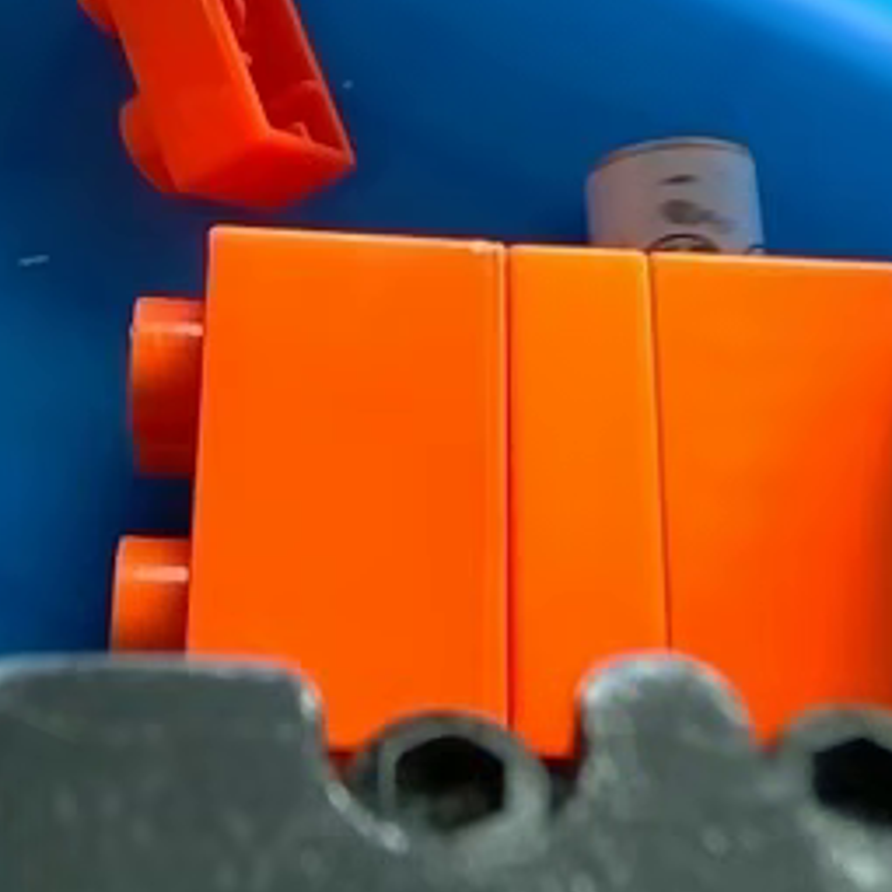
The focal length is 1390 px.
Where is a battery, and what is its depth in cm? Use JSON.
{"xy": [676, 194], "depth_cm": 10.6}
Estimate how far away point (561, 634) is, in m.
0.081
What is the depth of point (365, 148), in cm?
11.7
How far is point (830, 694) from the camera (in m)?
0.080
